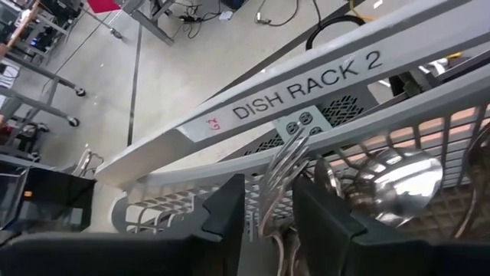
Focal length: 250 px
How far is it, along the gripper's heading, from the fingertips to the fork at (279, 176)? Give it in inches.
0.6 inches
